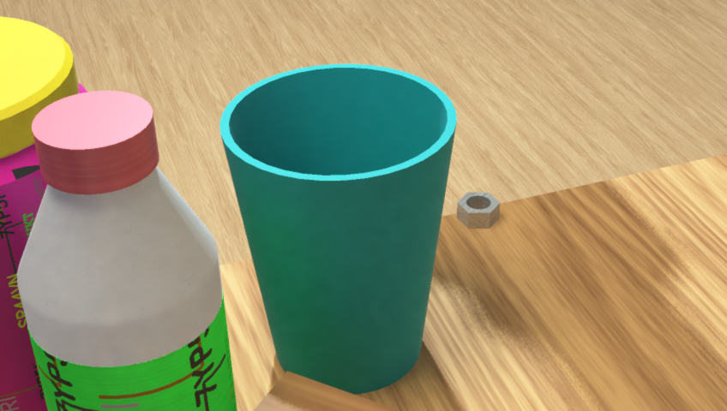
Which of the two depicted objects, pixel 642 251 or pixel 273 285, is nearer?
pixel 273 285

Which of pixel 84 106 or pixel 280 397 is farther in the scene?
pixel 280 397

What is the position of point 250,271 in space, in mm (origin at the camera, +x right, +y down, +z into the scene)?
(-47, 28, 476)

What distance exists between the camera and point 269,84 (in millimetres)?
404

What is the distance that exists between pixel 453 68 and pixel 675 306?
1667 millimetres

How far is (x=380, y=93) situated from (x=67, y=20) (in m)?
2.018

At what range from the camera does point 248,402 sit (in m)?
0.411

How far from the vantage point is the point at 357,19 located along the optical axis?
227.9 centimetres

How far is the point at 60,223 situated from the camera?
0.951ft

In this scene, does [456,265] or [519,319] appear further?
[456,265]

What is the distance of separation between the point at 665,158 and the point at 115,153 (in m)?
1.624

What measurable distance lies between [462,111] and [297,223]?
1.612 m

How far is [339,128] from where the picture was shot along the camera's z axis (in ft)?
1.383

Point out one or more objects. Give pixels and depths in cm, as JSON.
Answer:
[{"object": "cup", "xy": [345, 229], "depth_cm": 36.1}, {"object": "bottle", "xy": [120, 270], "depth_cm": 29.0}]

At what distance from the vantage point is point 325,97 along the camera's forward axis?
416mm

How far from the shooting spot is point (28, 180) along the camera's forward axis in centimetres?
33.5

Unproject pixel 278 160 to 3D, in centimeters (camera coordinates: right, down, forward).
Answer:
(-3.1, -1.6, 41.7)

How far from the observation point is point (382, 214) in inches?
14.21
